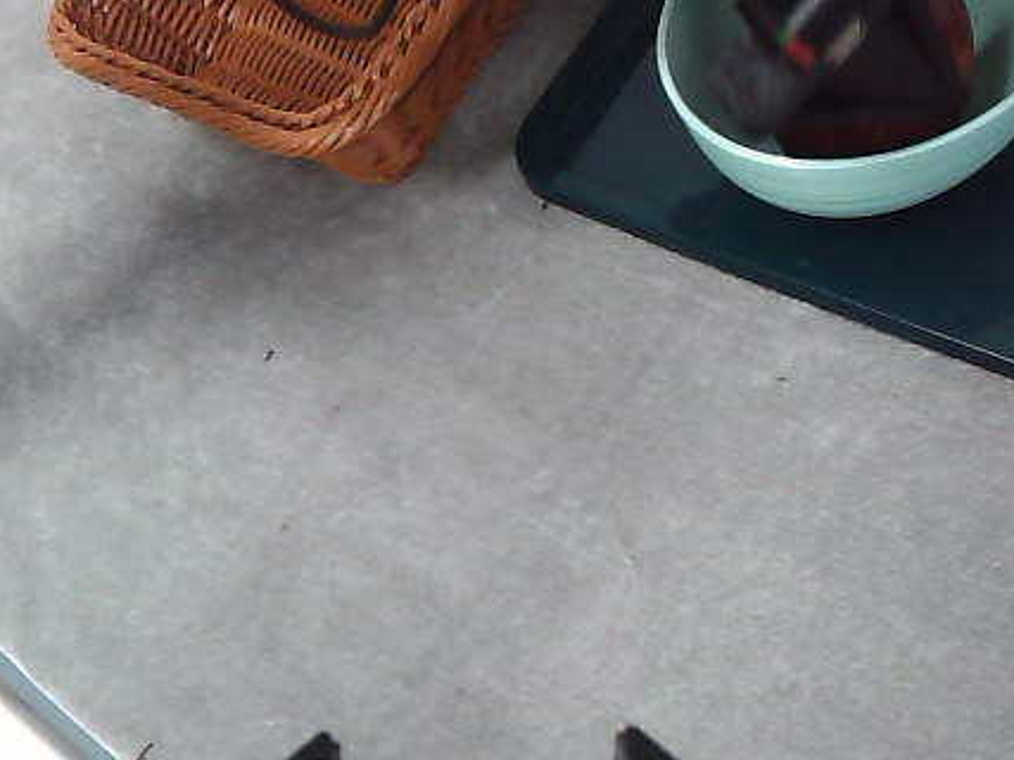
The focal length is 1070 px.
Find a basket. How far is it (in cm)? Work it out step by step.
Location: (264, 51)
Edge pixels: (62, 62), (483, 62)
Size in pixels = 483 - 62 = 421 px
Real size: about 17.4 cm
Distance = focal length * real size / size in pixels = 1070 * 17.4 / 421 = 44.2 cm
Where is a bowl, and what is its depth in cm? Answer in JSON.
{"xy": [870, 169], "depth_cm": 29.7}
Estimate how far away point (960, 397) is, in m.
0.322
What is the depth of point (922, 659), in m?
0.298
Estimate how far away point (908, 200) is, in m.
0.318
